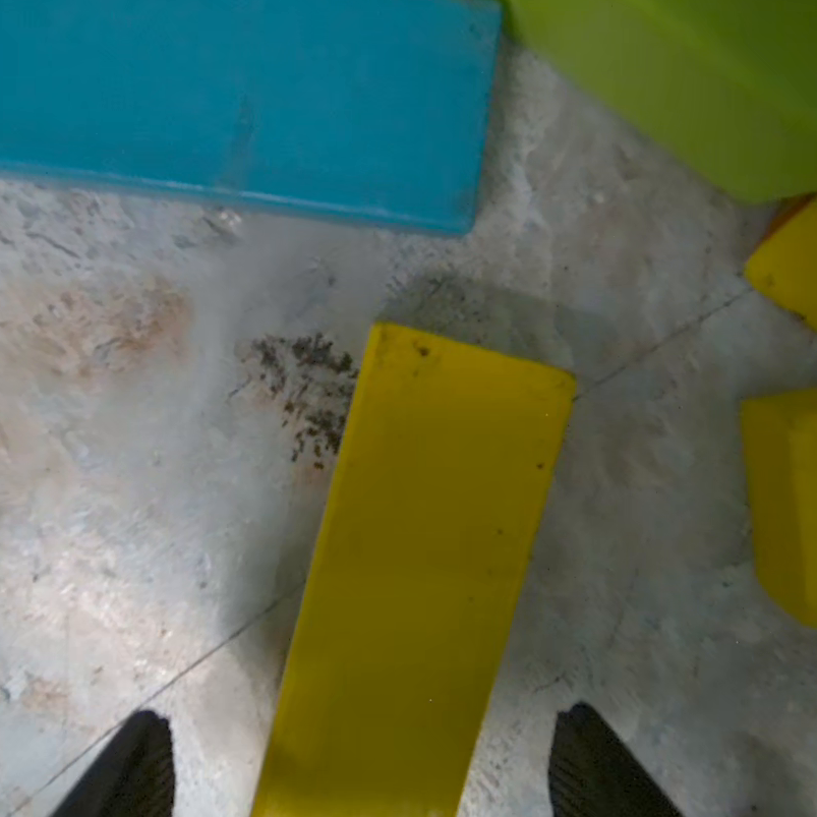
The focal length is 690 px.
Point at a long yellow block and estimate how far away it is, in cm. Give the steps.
Position in the image: (461, 414)
Opposite edges: (297, 628), (492, 682)
Apparent span = sqrt((492 - 297)**2 + (682 - 628)**2) = 202 px
Actual span ~ 2.8 cm
Depth = focal length * actual span / apparent span = 690 * 2.8 / 202 = 9.6 cm
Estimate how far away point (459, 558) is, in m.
0.095
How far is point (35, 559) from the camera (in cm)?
11.1
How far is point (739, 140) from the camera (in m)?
0.090
